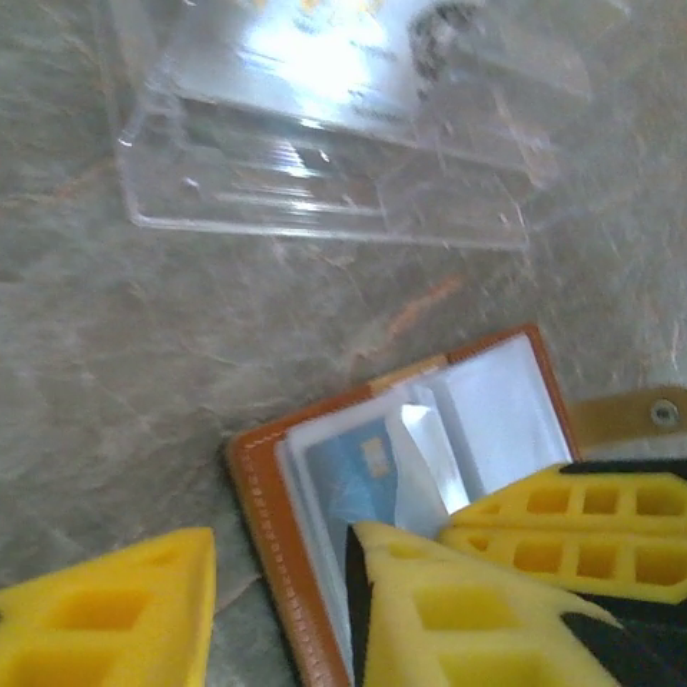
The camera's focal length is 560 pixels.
The distance from the fingertips to the brown card holder @ (268, 504) is 5 cm.
The distance from the fingertips to the pale credit card @ (364, 480) is 8 cm.
